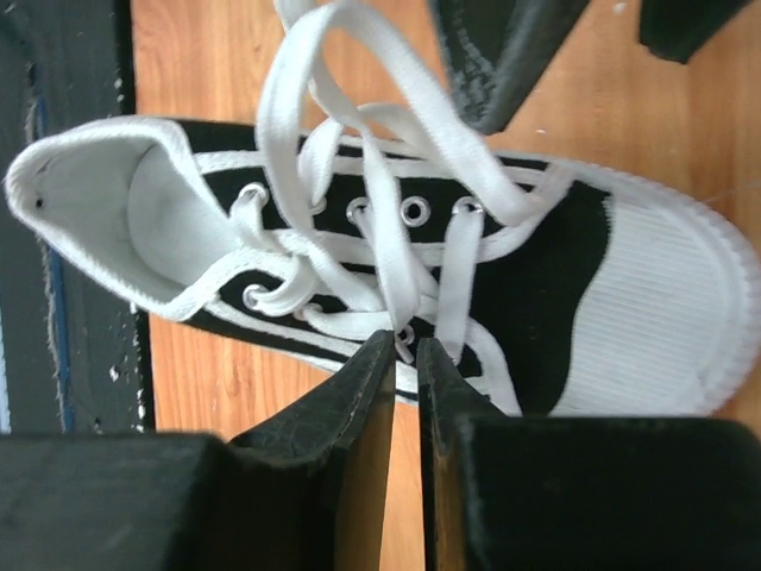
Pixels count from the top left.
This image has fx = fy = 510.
<question>What distance is the shoe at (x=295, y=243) from the robot's fingertips?</question>
<answer>My estimate: 1.7 in.</answer>
